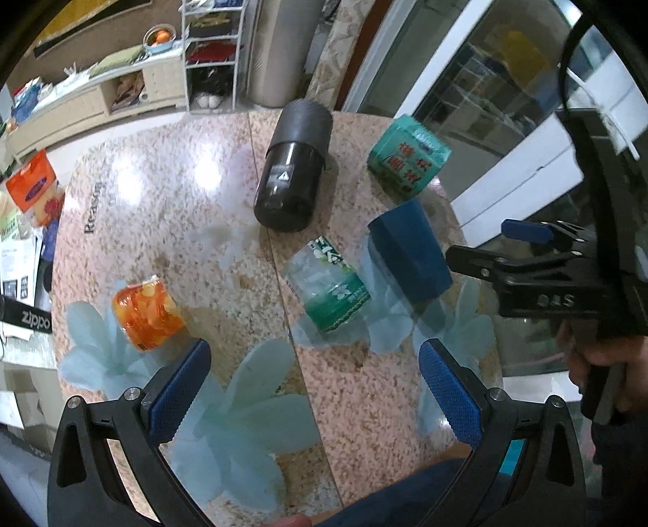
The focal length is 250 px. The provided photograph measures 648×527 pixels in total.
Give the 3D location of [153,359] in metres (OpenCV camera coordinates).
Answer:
(-0.178, 0.097, 0.212)

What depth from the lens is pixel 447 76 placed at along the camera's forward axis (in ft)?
4.070

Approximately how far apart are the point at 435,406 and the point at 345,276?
22.9 centimetres

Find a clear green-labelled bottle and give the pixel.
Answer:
(330, 284)

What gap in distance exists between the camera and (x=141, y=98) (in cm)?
102.8

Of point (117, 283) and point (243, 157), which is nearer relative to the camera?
point (117, 283)

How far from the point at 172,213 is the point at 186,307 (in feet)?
0.395

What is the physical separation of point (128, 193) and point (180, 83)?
1.396 metres

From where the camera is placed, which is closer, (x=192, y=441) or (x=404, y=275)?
(x=192, y=441)

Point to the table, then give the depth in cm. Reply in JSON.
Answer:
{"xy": [170, 211], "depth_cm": 26.6}

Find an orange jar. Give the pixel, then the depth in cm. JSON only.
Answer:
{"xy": [148, 316], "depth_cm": 17.6}

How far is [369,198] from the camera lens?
34.9cm

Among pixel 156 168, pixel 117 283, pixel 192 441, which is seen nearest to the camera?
pixel 192 441

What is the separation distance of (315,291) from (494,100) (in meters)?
2.468

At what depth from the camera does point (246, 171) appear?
0.311 meters

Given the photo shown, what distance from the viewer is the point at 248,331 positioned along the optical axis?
25.1cm

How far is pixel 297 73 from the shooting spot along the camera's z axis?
117.7 centimetres

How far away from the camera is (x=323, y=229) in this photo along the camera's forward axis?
0.312 meters

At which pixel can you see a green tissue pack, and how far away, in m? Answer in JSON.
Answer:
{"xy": [407, 158], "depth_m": 0.296}

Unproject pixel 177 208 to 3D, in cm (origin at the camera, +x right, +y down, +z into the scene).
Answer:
(-17.8, -7.7, 27.0)

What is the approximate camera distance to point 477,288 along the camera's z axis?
35.7cm

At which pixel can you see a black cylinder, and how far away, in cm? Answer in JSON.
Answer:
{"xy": [290, 178], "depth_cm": 24.1}
